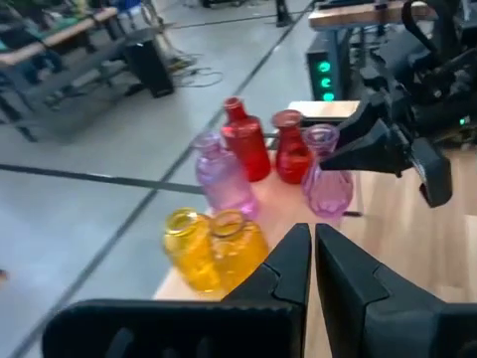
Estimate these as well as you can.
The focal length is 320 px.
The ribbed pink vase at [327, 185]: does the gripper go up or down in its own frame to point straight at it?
down
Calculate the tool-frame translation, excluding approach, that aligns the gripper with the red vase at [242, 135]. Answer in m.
left: 0.072 m and down: 0.039 m
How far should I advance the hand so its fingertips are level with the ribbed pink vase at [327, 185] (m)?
around 0.238 m
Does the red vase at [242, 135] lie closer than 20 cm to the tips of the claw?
no
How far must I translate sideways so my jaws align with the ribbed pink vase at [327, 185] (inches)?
right: 1.4 in
